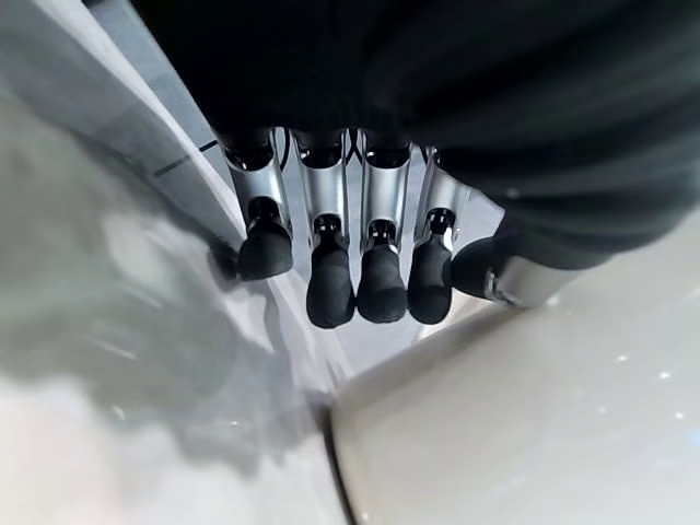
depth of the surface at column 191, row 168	12.7 centimetres
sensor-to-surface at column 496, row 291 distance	11.8 centimetres
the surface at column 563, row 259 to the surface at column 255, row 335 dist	9.7 centimetres
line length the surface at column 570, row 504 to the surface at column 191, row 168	19.2 centimetres
